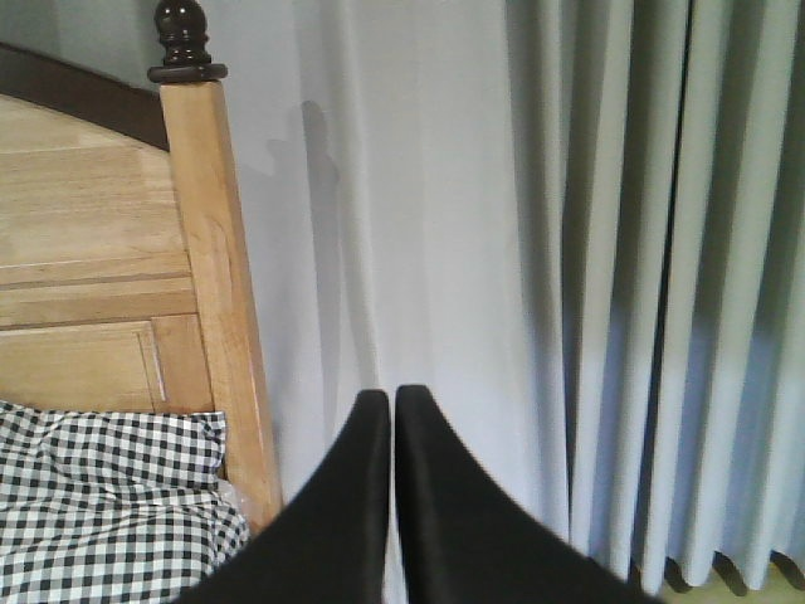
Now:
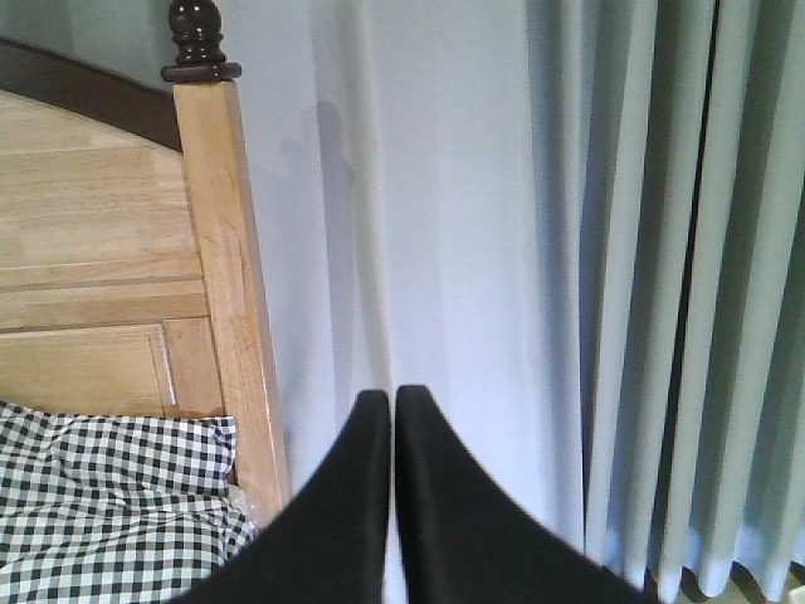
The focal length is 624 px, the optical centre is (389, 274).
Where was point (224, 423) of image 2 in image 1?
[213, 418]
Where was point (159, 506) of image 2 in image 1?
[149, 500]
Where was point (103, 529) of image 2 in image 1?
[94, 522]
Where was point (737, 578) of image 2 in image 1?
[719, 567]
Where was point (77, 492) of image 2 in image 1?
[68, 487]
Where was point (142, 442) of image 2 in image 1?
[132, 437]
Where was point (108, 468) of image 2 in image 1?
[99, 463]
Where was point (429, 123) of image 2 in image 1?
[412, 122]
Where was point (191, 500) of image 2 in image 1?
[181, 494]
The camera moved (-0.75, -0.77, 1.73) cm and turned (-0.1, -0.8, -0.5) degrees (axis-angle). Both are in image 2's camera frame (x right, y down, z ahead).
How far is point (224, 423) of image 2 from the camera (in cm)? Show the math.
In image 1: (213, 418)
Lens distortion: small
Without the rotation = (213, 418) rotated by (0.1, 0.8, 0.5) degrees = (221, 415)
Parallax in y = 415 - 423 = -8 px, too small to triangulate
Depth by eye ~ 85.5 cm
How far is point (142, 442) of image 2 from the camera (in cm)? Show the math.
In image 1: (132, 437)
Lens distortion: small
Without the rotation = (132, 437) rotated by (0.1, 0.8, 0.5) degrees = (141, 433)
Parallax in y = 433 - 442 = -9 px, too small to triangulate
Depth by eye ~ 82.7 cm
